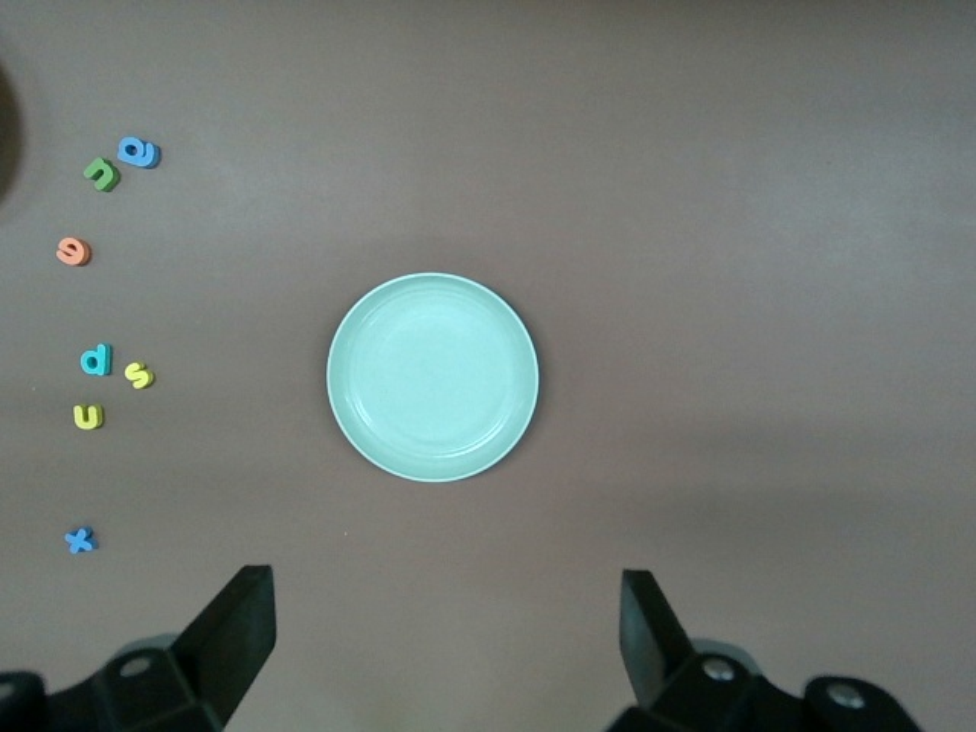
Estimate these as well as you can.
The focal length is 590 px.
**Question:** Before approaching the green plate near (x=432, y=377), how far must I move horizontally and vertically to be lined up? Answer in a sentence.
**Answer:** Slide 1.7 inches to the left and 0.1 inches up.

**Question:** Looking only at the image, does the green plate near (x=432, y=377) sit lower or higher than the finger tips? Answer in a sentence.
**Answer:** The green plate near (x=432, y=377) is higher in the image.

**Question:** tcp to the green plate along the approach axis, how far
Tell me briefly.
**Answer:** Close to 16.2 inches.

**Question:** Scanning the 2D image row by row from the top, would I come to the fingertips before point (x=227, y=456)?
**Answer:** No.

